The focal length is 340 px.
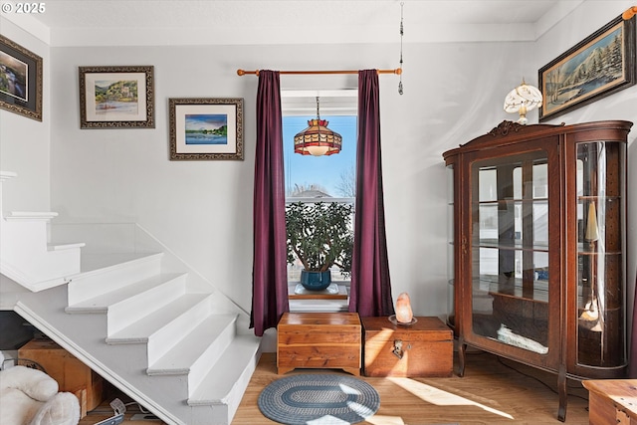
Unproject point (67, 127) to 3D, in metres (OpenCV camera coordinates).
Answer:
(-2.09, -0.70, 2.83)

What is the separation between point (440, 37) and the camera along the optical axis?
276cm

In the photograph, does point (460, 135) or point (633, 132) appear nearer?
point (633, 132)

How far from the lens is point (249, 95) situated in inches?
110

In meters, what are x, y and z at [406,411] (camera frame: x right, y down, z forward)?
(0.51, 1.14, 1.95)

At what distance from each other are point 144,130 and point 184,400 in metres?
2.09

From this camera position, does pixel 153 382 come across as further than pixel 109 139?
No

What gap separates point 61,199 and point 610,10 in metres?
4.12

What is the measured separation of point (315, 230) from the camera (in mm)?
2873

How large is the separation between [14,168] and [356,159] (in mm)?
2547

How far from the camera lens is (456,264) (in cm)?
236

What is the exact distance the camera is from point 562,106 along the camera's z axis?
7.80ft

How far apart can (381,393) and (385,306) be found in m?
0.67

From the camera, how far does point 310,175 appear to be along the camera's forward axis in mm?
3154

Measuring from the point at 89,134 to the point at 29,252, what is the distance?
1535 millimetres

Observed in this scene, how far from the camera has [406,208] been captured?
9.16 ft

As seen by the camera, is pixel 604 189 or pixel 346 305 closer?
pixel 604 189

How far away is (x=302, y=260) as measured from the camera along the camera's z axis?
9.50 ft

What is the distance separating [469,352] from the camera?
274 centimetres

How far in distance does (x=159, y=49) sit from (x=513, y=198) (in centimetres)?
290

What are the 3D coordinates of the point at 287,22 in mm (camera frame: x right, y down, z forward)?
(-249, -1511, 2703)
